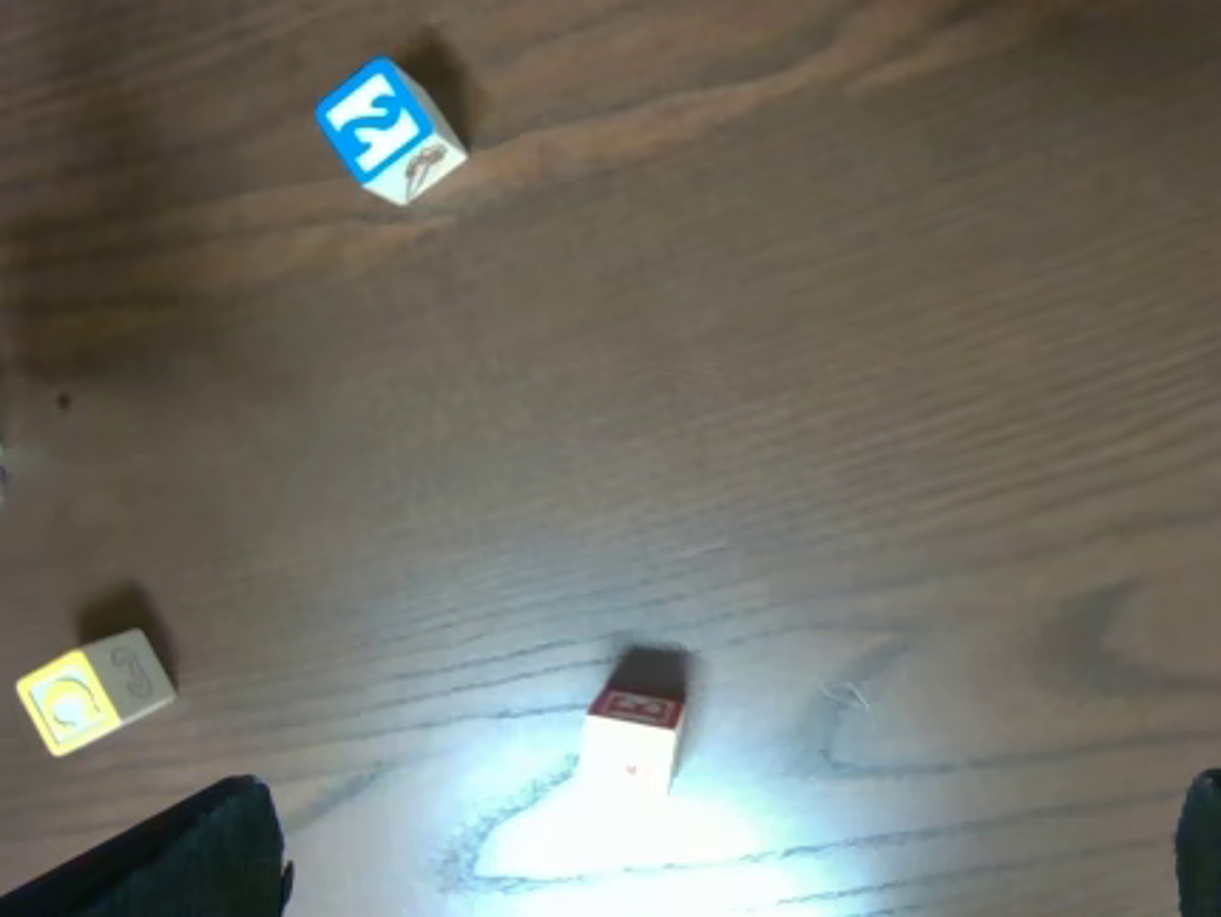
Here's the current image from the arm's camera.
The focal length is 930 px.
teleop here, will the block located at [387, 129] fit between the pads at 0.51 inches open?
no
Give an estimate of the distance between the block located at [387, 129] and the cube located at [631, 722]. (Unit: inches) A rough figure will do. Number only.
8
Is the cube located at [631, 722] more than 2 inches in width?
no
